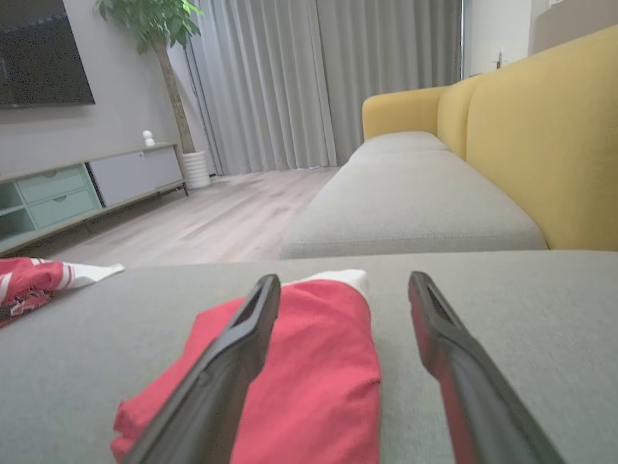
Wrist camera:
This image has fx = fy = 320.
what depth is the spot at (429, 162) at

It's roughly 1.174 metres from the lens.

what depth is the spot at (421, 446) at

It's roughly 0.182 metres from the lens.

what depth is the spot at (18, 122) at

It's roughly 2.213 metres from the lens.

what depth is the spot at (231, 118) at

It's roughly 3.956 metres from the lens.

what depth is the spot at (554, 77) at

It's roughly 0.607 metres from the lens.

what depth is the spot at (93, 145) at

It's roughly 2.709 metres from the lens.

